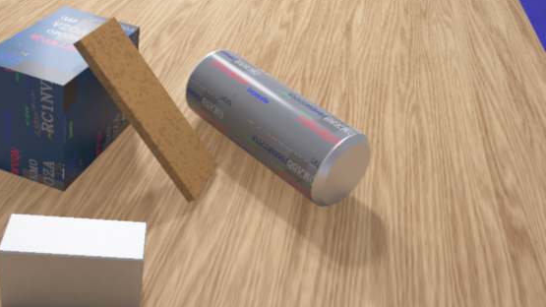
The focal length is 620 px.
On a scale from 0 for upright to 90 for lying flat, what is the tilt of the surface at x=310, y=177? 5°
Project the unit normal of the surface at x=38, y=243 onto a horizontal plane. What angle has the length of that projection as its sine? 0°
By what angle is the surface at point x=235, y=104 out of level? 61°
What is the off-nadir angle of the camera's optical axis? 56°
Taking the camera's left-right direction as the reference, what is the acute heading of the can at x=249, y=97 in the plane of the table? 46°
